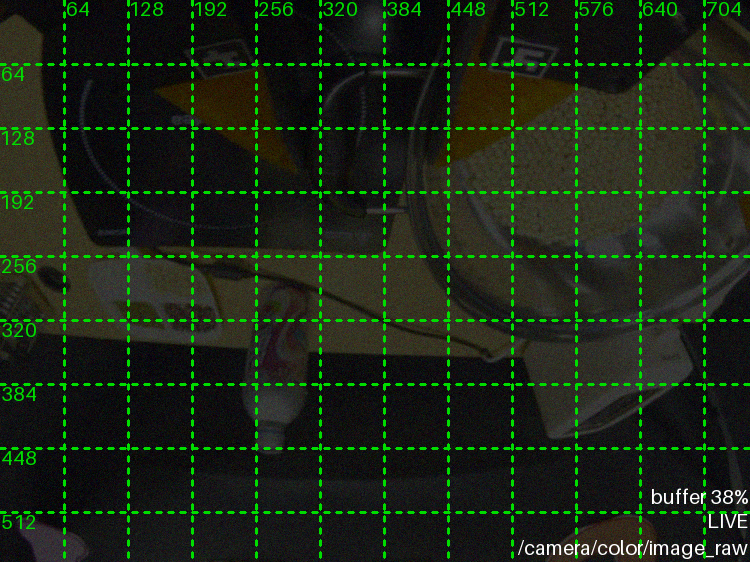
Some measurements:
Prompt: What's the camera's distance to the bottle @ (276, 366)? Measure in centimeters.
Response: The estimated depth of the bottle @ (276, 366) from the camera is 34 centimetres.

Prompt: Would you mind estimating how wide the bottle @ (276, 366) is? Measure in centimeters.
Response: The true width of the bottle @ (276, 366) is 7 centimetres.

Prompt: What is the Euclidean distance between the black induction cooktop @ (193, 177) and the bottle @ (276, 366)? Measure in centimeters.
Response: The distance of the black induction cooktop @ (193, 177) from the bottle @ (276, 366) is about 21 centimetres.

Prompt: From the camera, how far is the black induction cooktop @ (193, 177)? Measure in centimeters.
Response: The estimated depth of the black induction cooktop @ (193, 177) from the camera is 22 centimetres.

